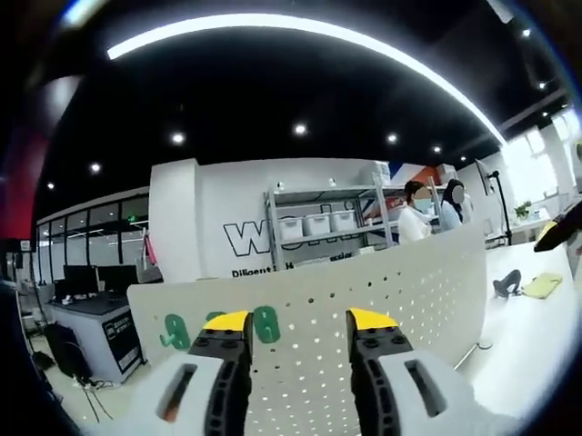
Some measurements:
**The surface at 382,226 and the surface at 240,167: distance? Spell it out.**
Two hundred nineteen centimetres.

**Quick one: the surface at 404,136 or the surface at 382,226, which is farther out from the camera?**
The surface at 404,136.

**Camera-to-surface at 177,166 range? Spell it out.**
Two hundred twenty-one centimetres.

**please estimate depth for the surface at 193,200
Spell it out.**
Two hundred twenty centimetres.

